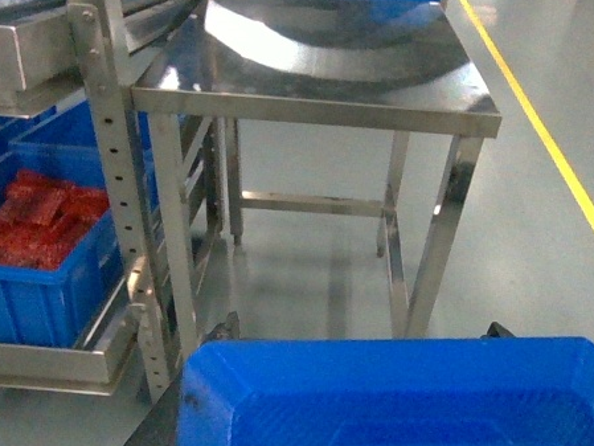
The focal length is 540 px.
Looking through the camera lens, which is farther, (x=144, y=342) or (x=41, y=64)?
(x=144, y=342)

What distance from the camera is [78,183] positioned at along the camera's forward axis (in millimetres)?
1275

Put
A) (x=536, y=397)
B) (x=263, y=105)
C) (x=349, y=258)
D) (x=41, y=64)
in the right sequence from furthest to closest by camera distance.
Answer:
(x=349, y=258) → (x=263, y=105) → (x=41, y=64) → (x=536, y=397)

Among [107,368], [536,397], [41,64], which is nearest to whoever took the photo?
[536,397]

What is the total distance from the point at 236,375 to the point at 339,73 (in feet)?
2.77

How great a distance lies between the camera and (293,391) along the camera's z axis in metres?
0.07

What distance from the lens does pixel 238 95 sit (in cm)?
78.4

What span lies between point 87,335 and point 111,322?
1.78 inches

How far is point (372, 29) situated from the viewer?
3.522ft

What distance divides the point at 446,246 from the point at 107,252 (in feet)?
2.06

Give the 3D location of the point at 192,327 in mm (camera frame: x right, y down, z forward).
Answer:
(-216, 217, 1114)

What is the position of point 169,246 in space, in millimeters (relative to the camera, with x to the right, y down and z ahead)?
(-229, 43, 975)

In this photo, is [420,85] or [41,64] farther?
[420,85]

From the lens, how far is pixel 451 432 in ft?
0.24

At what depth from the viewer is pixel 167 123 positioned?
823 millimetres

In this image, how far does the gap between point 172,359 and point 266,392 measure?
117.8cm

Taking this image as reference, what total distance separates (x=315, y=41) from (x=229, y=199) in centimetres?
71.4

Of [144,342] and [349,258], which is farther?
[349,258]

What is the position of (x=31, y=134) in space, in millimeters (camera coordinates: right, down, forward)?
(-657, -220, 1345)

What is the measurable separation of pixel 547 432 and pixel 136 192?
84.4cm

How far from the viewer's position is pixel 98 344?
0.93 meters

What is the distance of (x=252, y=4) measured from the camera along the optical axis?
1.18 metres

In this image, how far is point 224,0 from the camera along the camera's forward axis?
3.922ft
